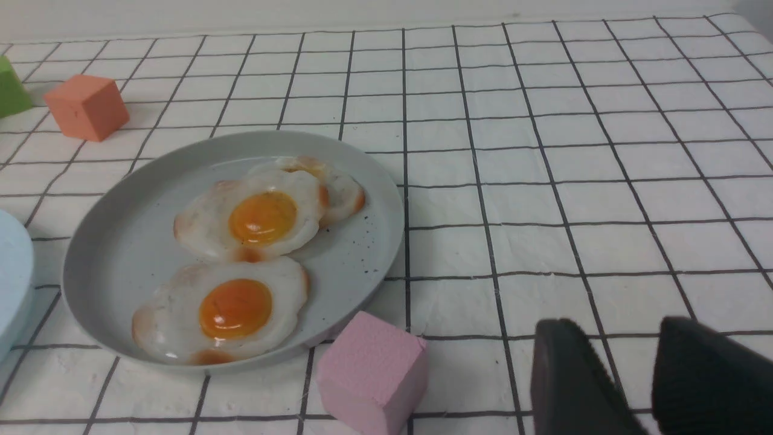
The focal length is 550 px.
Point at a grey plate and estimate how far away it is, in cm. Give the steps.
Position in the image: (124, 257)
Edge pixels: (62, 281), (403, 223)
Apparent size = √((403 - 62)² + (281 - 223)²) = 346 px
Real size ≈ 18.3 cm
Depth = focal length · real size / apparent size = 550 · 18.3 / 346 = 29.1 cm
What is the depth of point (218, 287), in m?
0.29
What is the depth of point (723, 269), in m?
0.29
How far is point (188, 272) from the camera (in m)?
0.30
